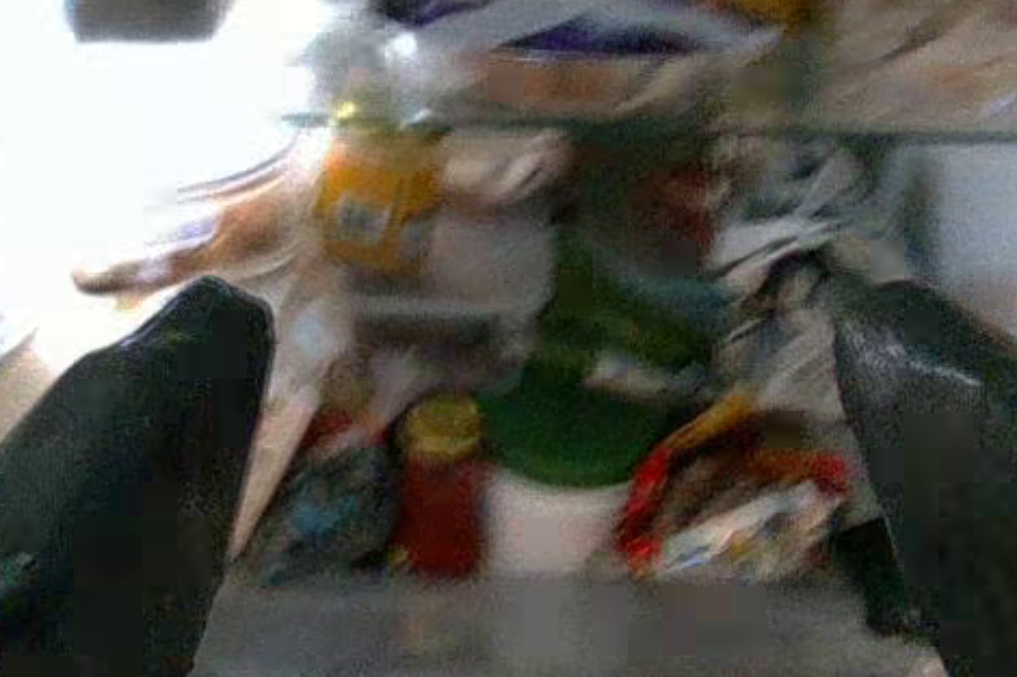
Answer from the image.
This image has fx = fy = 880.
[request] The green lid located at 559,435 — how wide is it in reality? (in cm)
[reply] 5.1 centimeters
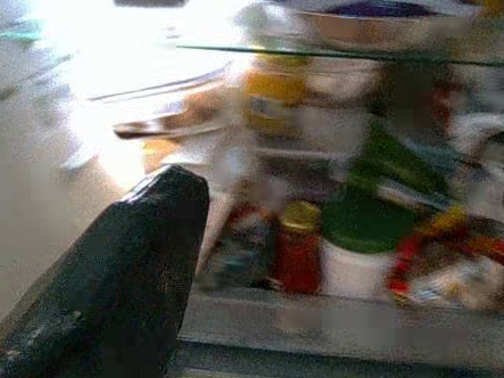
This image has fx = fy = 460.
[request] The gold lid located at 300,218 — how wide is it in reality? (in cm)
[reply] 3.4 centimeters
